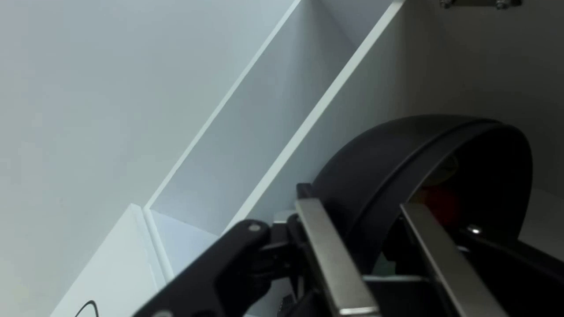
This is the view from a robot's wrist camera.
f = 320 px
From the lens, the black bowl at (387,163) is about 16 cm away.
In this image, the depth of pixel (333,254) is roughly 9 cm.
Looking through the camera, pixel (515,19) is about 17 cm away.
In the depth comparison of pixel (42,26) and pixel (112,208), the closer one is pixel (42,26).
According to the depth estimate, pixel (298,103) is 32 cm from the camera.
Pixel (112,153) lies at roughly 32 cm from the camera.
